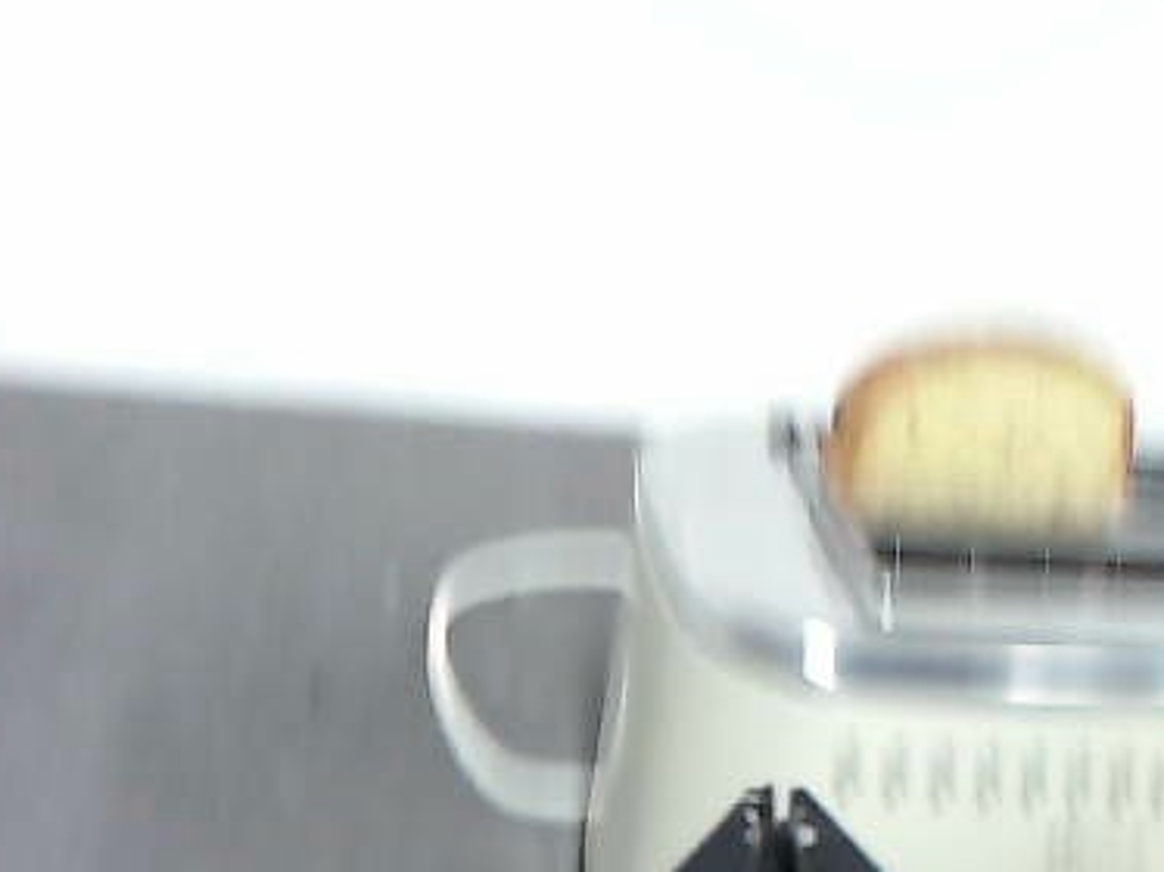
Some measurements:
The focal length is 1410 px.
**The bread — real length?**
It comes to about 101 mm.

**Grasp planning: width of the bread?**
About 62 mm, judging by the image.

